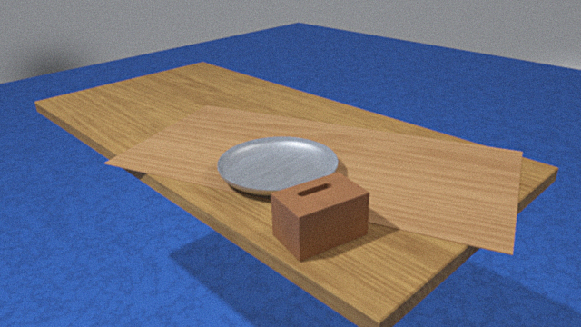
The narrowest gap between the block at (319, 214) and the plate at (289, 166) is 5cm.
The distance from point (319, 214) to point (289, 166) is 25cm.
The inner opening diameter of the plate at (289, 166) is 20cm.
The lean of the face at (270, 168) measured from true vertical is 90 degrees.
